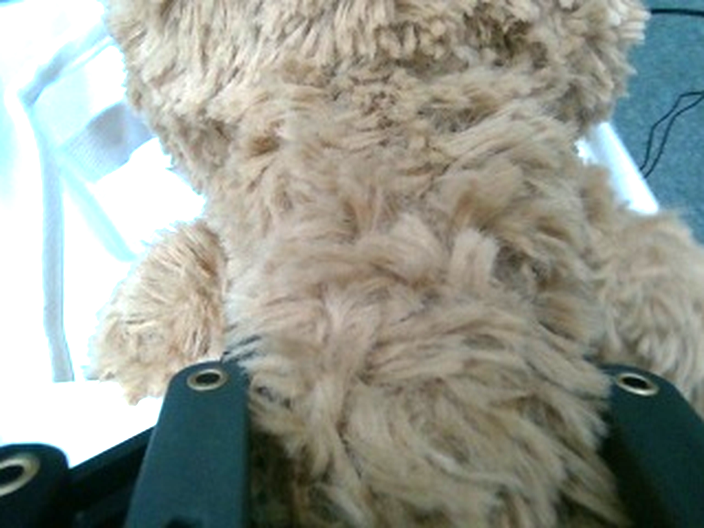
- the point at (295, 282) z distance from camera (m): 0.077
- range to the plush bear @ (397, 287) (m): 0.073
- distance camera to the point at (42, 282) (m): 0.356
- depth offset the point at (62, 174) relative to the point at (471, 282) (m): 0.305
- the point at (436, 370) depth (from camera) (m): 0.068
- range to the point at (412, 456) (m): 0.063
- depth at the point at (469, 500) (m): 0.061
